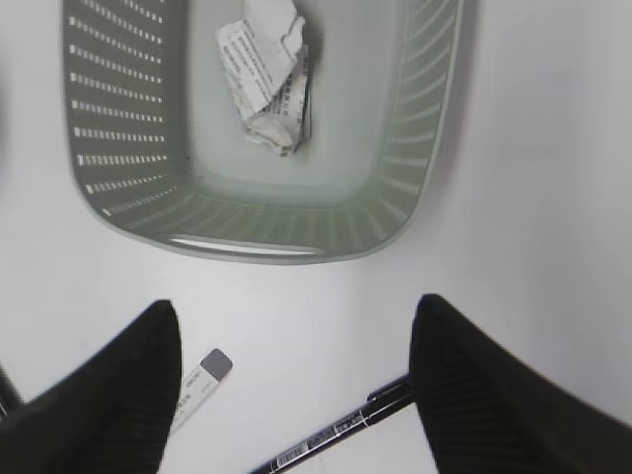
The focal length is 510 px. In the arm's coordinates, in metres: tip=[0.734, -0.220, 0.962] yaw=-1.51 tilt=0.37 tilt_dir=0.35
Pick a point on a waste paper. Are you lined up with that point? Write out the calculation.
Waste paper: at (270, 73)
Where the gripper would land: (324, 251)
Offset right in the picture ≈ -0.030 m
Offset up in the picture ≈ 0.101 m
Picture right, in the arm's axes = (cos(yaw), sin(yaw)) = (cos(-1.51), sin(-1.51)) = (0.061, -0.998)
Picture up, in the arm's axes = (-sin(yaw), cos(yaw)) = (0.998, 0.061)
Move = offset right × picture right + offset up × picture up = -0.030 × (0.061, -0.998) + 0.101 × (0.998, 0.061) = (0.099, 0.036) m
Target = tip + move = (0.734, -0.220) + (0.099, 0.036) = (0.833, -0.184) m
Distance to move = √(0.099² + 0.036²) = 0.105 m
Lined up (within 0.02 m)? 0.105 ≥ 0.02, so no
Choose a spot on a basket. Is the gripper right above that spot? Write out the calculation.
Basket: at (249, 222)
Where the gripper would land: (324, 251)
Offset right in the picture ≈ -0.036 m
Offset up in the picture ≈ 0.018 m
Picture right, in the arm's axes = (cos(yaw), sin(yaw)) = (cos(-1.51), sin(-1.51)) = (0.061, -0.998)
Picture up, in the arm's axes = (-sin(yaw), cos(yaw)) = (0.998, 0.061)
Move = offset right × picture right + offset up × picture up = -0.036 × (0.061, -0.998) + 0.018 × (0.998, 0.061) = (0.016, 0.037) m
Target = tip + move = (0.734, -0.220) + (0.016, 0.037) = (0.750, -0.183) m
Distance to move = √(0.016² + 0.037²) = 0.040 m
Lined up (within 0.02 m)? 0.040 ≥ 0.02, so no
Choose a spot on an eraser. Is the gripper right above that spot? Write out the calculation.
Eraser: at (201, 386)
Where the gripper would land: (324, 251)
Offset right in the picture ≈ -0.072 m
Offset up in the picture ≈ -0.081 m
Picture right, in the arm's axes = (cos(yaw), sin(yaw)) = (cos(-1.51), sin(-1.51)) = (0.061, -0.998)
Picture up, in the arm's axes = (-sin(yaw), cos(yaw)) = (0.998, 0.061)
Move = offset right × picture right + offset up × picture up = -0.072 × (0.061, -0.998) + (-0.081) × (0.998, 0.061) = (-0.085, 0.067) m
Target = tip + move = (0.734, -0.220) + (-0.085, 0.067) = (0.649, -0.153) m
Distance to move = √((-0.085)² + 0.067²) = 0.108 m
Lined up (within 0.02 m)? 0.108 ≥ 0.02, so no
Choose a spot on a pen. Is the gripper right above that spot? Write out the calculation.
Pen: at (326, 438)
Where the gripper would land: (324, 251)
Offset right in the picture ≈ 0.001 m
Offset up in the picture ≈ -0.111 m
Picture right, in the arm's axes = (cos(yaw), sin(yaw)) = (cos(-1.51), sin(-1.51)) = (0.061, -0.998)
Picture up, in the arm's axes = (-sin(yaw), cos(yaw)) = (0.998, 0.061)
Move = offset right × picture right + offset up × picture up = 0.001 × (0.061, -0.998) + (-0.111) × (0.998, 0.061) = (-0.111, -0.008) m
Target = tip + move = (0.734, -0.220) + (-0.111, -0.008) = (0.623, -0.228) m
Distance to move = √((-0.111)² + (-0.008)²) = 0.111 m
Lined up (within 0.02 m)? 0.111 ≥ 0.02, so no
